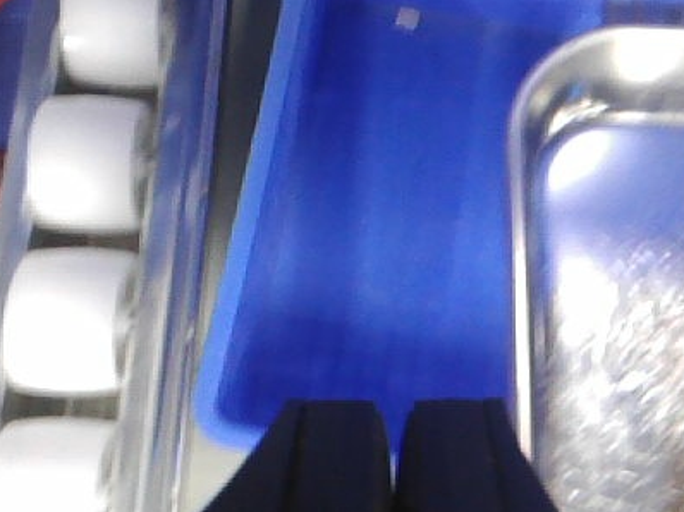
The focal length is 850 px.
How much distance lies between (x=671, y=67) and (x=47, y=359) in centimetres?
18.6

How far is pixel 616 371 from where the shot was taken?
24.9 cm

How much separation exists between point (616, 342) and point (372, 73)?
1.797 feet

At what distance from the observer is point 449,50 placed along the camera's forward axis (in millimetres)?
776

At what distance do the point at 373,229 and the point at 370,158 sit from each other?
0.066 metres

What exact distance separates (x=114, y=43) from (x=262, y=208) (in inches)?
4.78

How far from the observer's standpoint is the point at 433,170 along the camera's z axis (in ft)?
2.418

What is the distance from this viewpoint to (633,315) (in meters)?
0.255

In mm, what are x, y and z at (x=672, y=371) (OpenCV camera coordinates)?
(97, 34, 248)

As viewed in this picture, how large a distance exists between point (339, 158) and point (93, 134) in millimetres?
488

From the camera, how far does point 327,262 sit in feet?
2.267

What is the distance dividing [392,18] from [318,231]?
0.756 ft

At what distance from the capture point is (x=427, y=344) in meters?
0.679

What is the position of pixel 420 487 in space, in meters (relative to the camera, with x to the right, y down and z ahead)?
(0.009, 0.026, 0.095)

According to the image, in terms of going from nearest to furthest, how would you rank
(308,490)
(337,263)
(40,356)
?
(308,490), (40,356), (337,263)

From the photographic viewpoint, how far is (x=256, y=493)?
0.092 meters

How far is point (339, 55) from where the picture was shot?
754mm

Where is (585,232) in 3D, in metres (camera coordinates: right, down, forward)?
(0.075, -0.007, 0.259)

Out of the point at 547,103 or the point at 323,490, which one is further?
the point at 547,103

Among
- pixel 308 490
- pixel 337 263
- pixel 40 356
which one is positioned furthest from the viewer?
pixel 337 263

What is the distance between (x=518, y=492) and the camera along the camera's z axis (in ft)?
0.307

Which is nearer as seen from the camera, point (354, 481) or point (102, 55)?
point (354, 481)

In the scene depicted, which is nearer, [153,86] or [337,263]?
[153,86]
